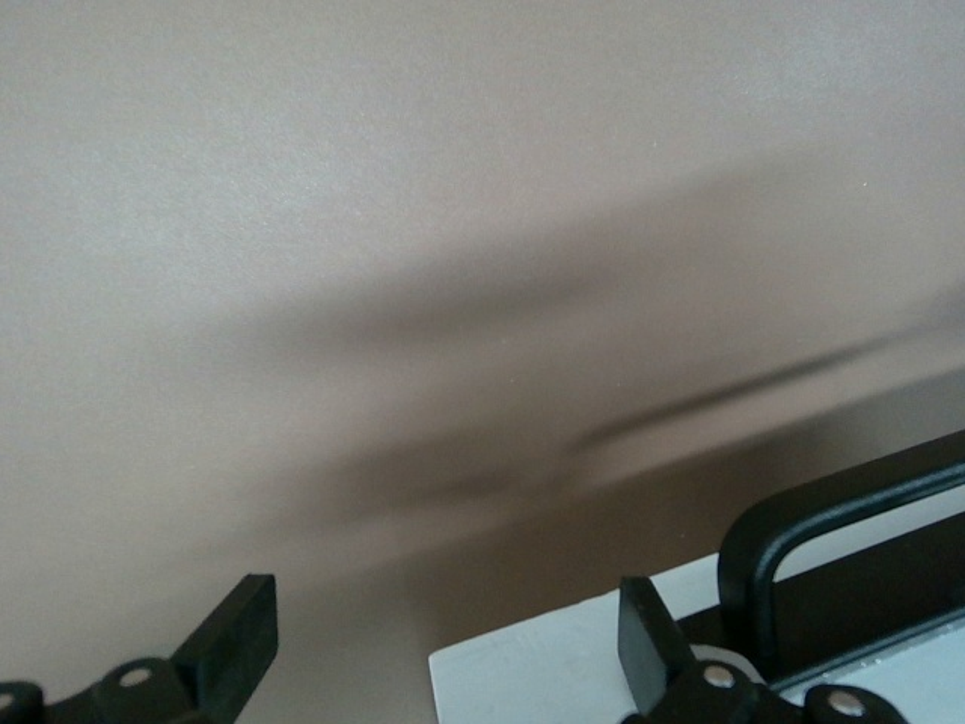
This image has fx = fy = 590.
**Question:** Homework: given the wrist camera view, must the robot's hand move up or down to point directly at the handle?
**Answer:** Up

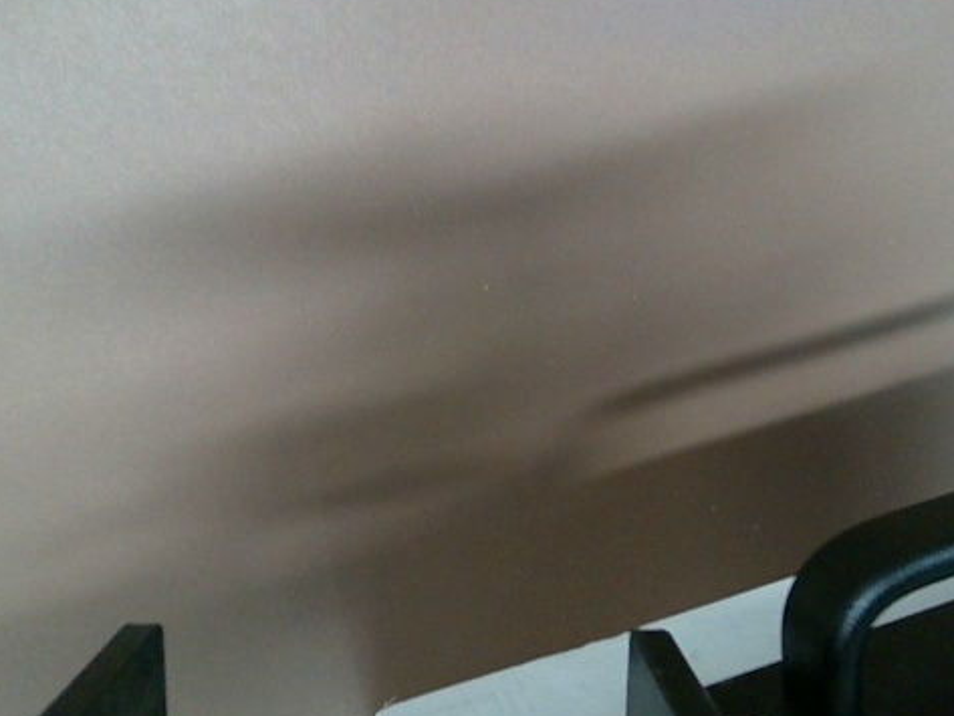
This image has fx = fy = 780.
**Question:** Homework: given the wrist camera view, must the robot's hand move up or down to point directly at the handle?
**Answer:** Up

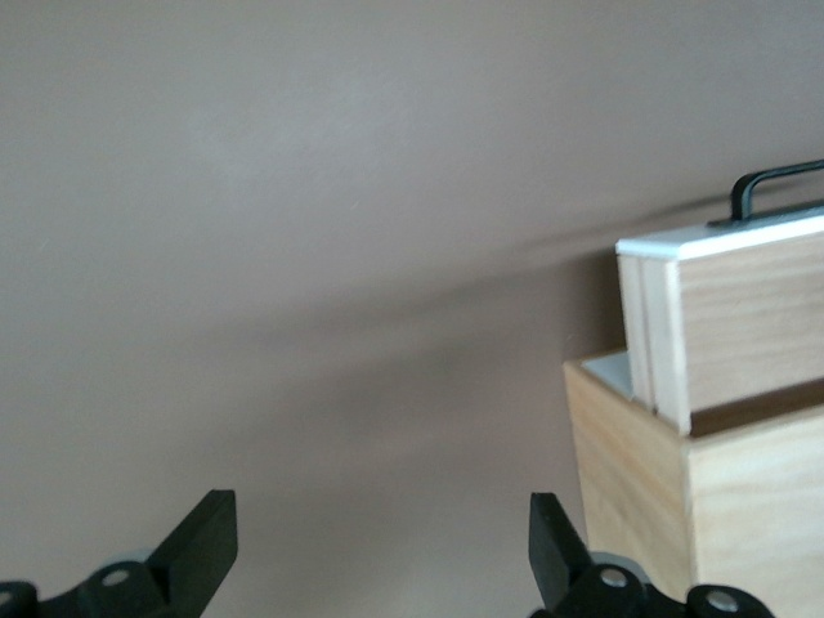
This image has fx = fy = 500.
**Question:** Homework: given the wrist camera view, must the robot's hand move up or down to point directly at the handle?
**Answer:** Up

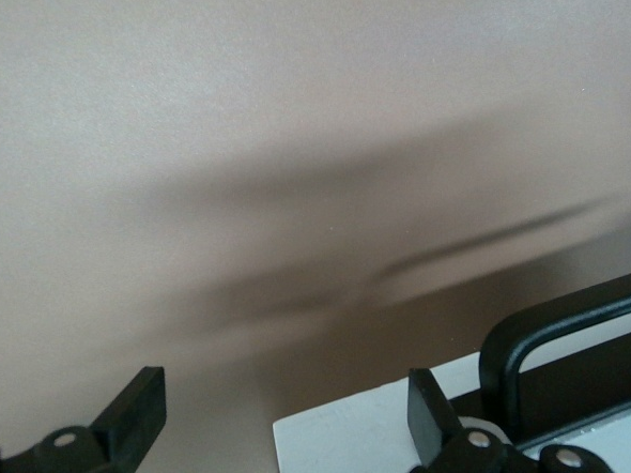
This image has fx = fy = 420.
**Question:** Homework: given the wrist camera view, must the robot's hand move up or down to point directly at the handle?
**Answer:** Up

